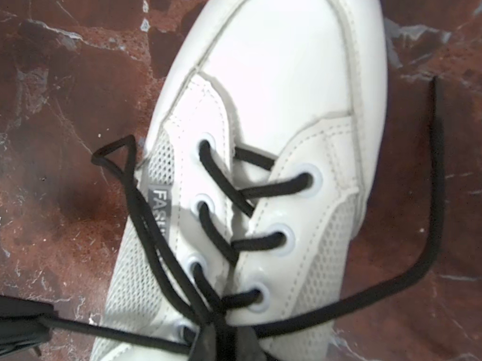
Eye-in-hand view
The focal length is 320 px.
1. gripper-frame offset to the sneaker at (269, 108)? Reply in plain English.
0.017 m to the right, 0.055 m up and 0.039 m forward from the fingertips.
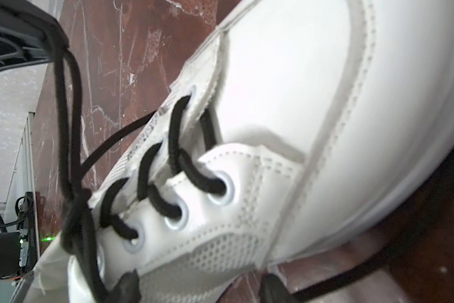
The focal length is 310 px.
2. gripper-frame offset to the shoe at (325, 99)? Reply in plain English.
0.033 m to the right, 0.056 m up and 0.007 m forward from the fingertips.
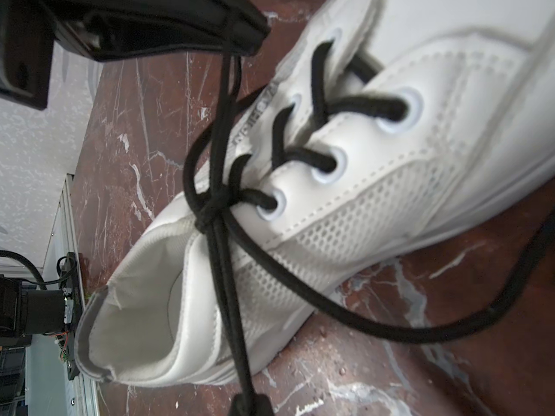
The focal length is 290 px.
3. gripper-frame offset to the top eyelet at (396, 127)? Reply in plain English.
0.036 m to the right, 0.079 m up and 0.011 m forward from the fingertips.
